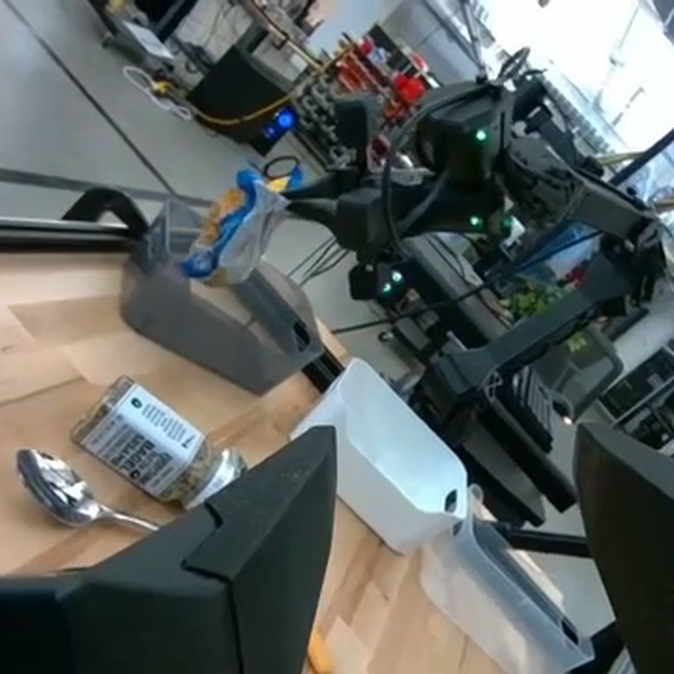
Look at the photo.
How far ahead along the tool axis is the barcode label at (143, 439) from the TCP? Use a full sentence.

Along the tool axis, the barcode label at (143, 439) sits beyond the tool tip by 0.269 m.

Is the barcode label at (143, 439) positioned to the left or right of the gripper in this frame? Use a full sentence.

Relative to my fingers, the barcode label at (143, 439) is on my left.

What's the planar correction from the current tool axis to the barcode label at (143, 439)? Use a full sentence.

It's 0.190 m to the left and 0.148 m down in the gripper's frame.

